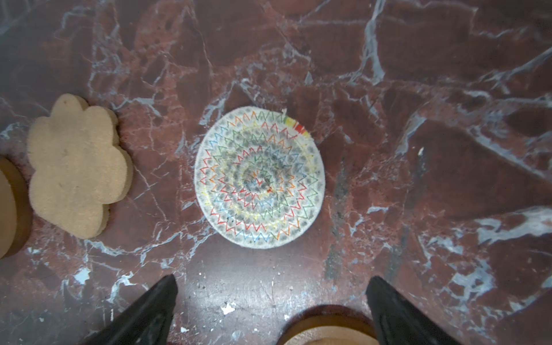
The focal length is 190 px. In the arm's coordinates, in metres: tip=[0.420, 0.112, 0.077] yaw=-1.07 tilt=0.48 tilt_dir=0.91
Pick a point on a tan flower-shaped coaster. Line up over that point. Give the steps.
Tan flower-shaped coaster: at (81, 178)
Where the gripper would land: (281, 239)
Offset right in the image ~ -0.190 m
Offset up in the image ~ 0.044 m
Image right, in the arm's axes = (cos(yaw), sin(yaw)) = (cos(-1.07), sin(-1.07)) = (0.480, -0.877)
Image up, in the arm's axes = (-sin(yaw), cos(yaw)) = (0.877, 0.480)
Move = offset right * image right + offset up * image up = -0.190 * (0.480, -0.877) + 0.044 * (0.877, 0.480) = (-0.053, 0.188) m
Target = tip + move = (0.420, 0.112) + (-0.053, 0.188) = (0.367, 0.300) m
Distance to move = sqrt((-0.053)**2 + 0.188**2) = 0.195 m
Lined up before the move (within 0.02 m)? 0.195 >= 0.02, so no
